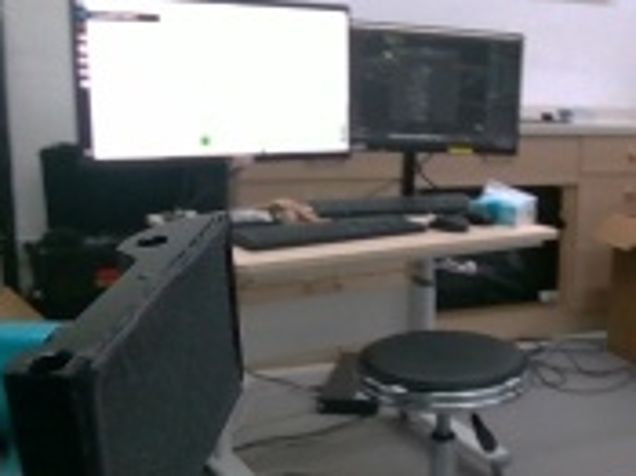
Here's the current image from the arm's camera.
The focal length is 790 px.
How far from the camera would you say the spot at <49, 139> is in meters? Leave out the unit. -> 2.97
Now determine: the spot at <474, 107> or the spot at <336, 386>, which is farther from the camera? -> spot at <336, 386>
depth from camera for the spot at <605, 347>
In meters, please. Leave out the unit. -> 2.86
